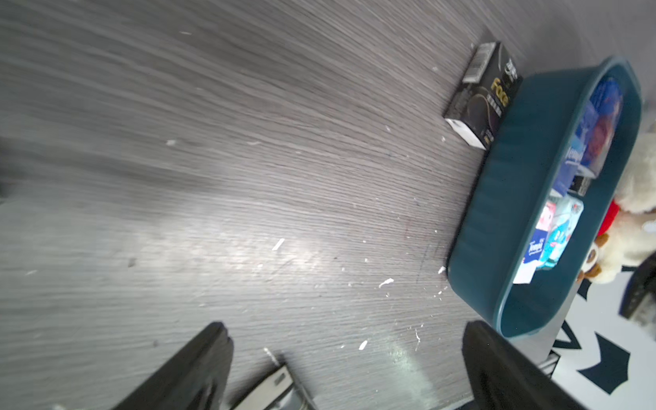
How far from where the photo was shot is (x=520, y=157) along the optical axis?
21.1 centimetres

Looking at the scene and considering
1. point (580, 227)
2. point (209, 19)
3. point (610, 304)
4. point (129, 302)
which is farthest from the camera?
point (610, 304)

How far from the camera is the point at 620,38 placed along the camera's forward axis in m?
0.310

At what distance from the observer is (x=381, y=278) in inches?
9.02

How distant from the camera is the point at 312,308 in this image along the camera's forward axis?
20.3 cm

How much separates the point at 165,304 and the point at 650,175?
600 millimetres

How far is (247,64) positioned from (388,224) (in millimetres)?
147

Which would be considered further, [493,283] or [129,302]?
[493,283]

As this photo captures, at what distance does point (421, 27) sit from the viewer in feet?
0.553

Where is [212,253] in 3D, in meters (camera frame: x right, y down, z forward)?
(-0.065, 0.025, 0.153)

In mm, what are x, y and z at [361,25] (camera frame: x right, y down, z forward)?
(20, -100, 150)

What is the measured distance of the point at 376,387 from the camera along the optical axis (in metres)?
0.278

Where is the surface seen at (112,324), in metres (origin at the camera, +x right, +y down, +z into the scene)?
(-0.108, 0.056, 0.142)

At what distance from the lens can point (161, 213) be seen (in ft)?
0.444

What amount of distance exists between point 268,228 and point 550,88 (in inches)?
9.52

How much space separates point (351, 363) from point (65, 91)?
0.841ft

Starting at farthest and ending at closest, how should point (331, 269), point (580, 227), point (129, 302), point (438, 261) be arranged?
point (580, 227) → point (438, 261) → point (331, 269) → point (129, 302)

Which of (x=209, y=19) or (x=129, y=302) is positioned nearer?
(x=209, y=19)

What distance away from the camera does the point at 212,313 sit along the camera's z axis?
0.545ft

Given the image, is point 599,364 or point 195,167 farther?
point 599,364

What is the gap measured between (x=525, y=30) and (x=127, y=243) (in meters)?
0.330

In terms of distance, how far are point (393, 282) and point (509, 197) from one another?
0.120m

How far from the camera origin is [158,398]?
0.071m
